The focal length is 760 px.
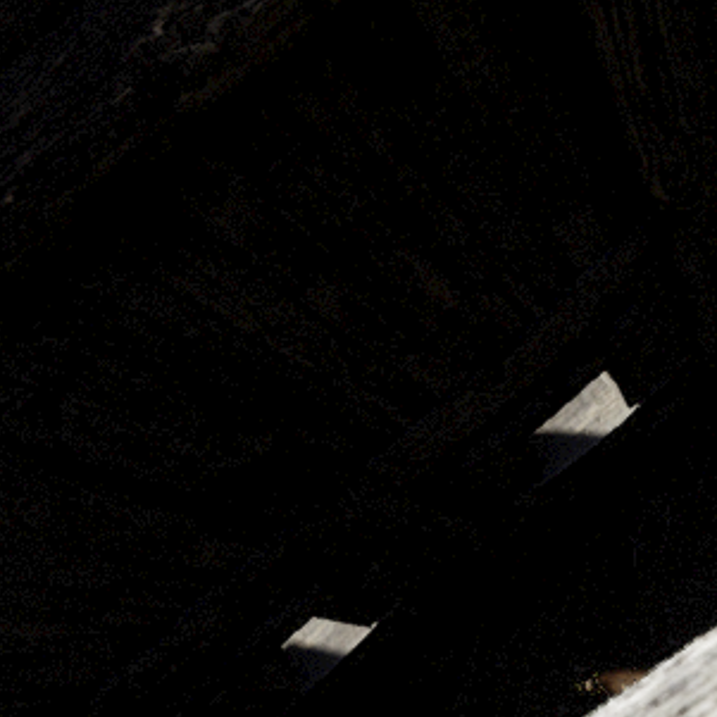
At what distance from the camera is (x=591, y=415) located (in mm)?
5314

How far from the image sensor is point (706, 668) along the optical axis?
1.25ft

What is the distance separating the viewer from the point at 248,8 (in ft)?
6.24

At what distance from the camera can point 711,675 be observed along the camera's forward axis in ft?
1.24

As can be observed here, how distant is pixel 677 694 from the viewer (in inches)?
15.2
